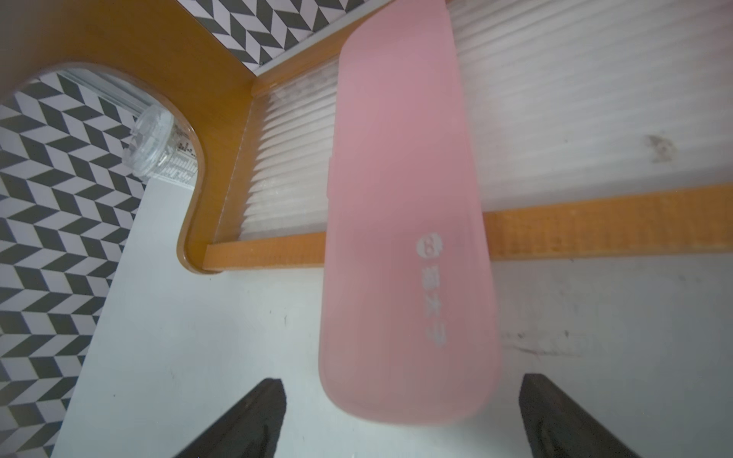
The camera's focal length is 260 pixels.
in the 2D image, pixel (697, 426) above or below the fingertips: Below.
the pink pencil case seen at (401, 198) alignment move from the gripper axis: Right by 0.7 centimeters, up by 4.6 centimeters.
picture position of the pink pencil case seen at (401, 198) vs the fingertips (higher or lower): Higher.
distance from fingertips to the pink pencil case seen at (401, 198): 7.5 centimeters.
